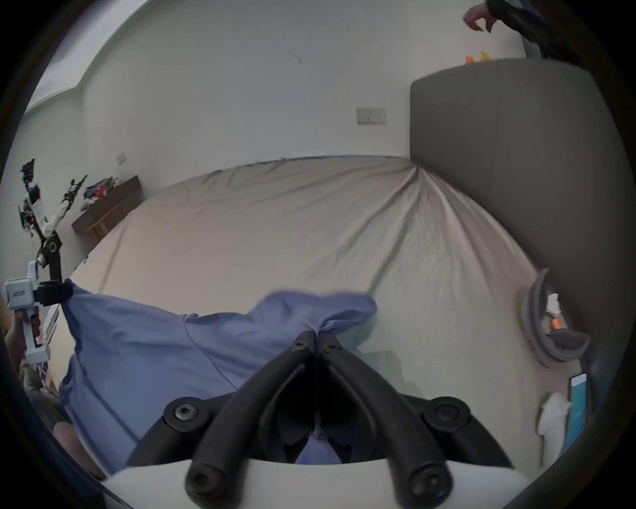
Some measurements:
How distant is the surface at (x=262, y=261) from the surface at (x=313, y=130)? Answer in a sentence. -> The surface at (x=313, y=130) and the surface at (x=262, y=261) sit about 968 millimetres from each other.
Which is closer to the camera if you compare the surface at (x=220, y=225) and the surface at (x=401, y=317)? Answer in a sentence. -> Looking at the surface at (x=220, y=225) and the surface at (x=401, y=317), the camera sits closer to the surface at (x=401, y=317).
Between the surface at (x=313, y=130) and the surface at (x=475, y=279), which is nearer the lens? Answer in a sentence. -> Between the surface at (x=475, y=279) and the surface at (x=313, y=130), the lens is nearest to the surface at (x=475, y=279).
Say the depth of the surface at (x=262, y=261). Answer in a sentence. -> The estimated depth of the surface at (x=262, y=261) from the camera is 341 millimetres.
